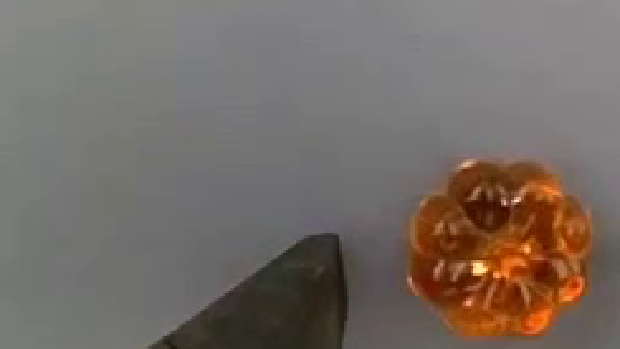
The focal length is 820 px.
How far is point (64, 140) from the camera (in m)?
0.10
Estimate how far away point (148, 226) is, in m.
0.10
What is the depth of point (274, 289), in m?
0.09
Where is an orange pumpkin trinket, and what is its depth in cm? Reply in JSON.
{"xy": [499, 249], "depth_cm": 9.9}
